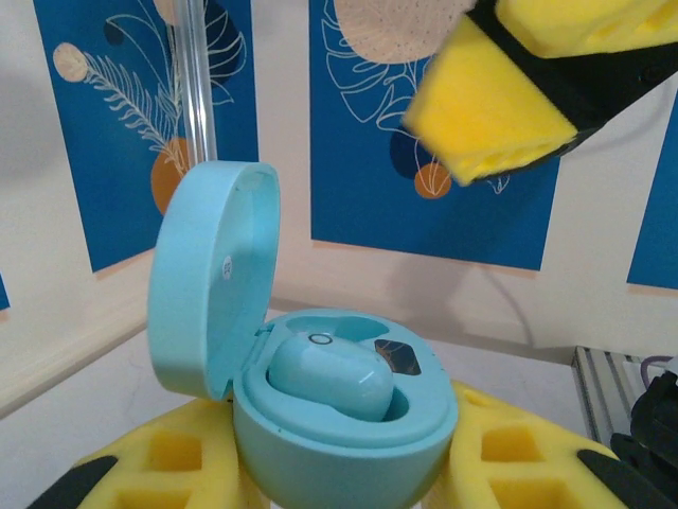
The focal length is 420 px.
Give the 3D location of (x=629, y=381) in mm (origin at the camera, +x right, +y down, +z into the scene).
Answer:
(429, 191, 611)

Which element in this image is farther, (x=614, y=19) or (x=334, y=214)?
(x=334, y=214)

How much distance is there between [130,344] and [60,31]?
478 millimetres

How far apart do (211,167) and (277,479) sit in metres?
0.048

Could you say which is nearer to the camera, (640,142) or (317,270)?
(640,142)

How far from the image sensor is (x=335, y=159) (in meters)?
0.760

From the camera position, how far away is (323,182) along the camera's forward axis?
78.3 cm

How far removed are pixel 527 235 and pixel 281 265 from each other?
0.476 meters

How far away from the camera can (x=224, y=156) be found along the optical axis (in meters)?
0.837

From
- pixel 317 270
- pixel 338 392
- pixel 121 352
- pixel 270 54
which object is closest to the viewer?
pixel 338 392

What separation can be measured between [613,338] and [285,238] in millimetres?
612

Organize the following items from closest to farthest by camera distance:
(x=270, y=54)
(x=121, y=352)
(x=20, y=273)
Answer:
(x=20, y=273)
(x=121, y=352)
(x=270, y=54)

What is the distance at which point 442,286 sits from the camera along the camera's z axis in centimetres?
75.8

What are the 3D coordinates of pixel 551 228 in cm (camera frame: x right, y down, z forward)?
(33.6, -3.8, 65.9)

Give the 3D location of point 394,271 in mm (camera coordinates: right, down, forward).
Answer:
(103, 37, 785)

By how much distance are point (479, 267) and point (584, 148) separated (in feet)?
0.796

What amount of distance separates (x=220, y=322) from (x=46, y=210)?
641 millimetres

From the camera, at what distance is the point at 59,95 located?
0.576 meters

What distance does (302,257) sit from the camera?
2.791 feet

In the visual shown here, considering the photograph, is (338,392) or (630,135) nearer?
(338,392)

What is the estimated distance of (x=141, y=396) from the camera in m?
0.577

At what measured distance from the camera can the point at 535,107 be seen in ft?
0.450

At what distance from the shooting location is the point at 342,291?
0.840 m
